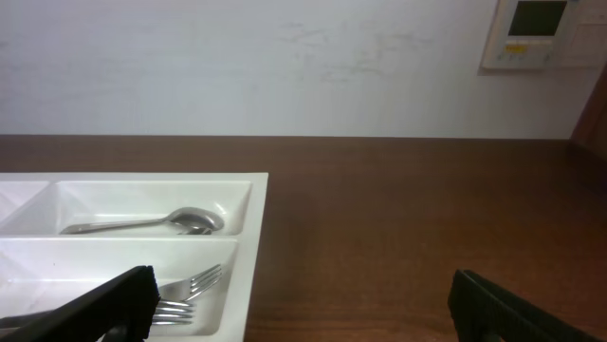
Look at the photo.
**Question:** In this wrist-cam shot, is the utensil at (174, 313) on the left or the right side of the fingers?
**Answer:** Left.

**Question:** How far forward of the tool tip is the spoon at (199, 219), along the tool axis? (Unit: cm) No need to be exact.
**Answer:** 24 cm.

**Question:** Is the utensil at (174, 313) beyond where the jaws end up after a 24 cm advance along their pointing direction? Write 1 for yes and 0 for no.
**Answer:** 0

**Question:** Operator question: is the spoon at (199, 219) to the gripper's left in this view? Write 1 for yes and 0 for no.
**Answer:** 1

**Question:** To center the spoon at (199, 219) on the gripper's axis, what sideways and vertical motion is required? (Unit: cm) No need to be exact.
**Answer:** Left 12 cm and down 14 cm.

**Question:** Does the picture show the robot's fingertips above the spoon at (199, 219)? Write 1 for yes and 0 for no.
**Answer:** 0.

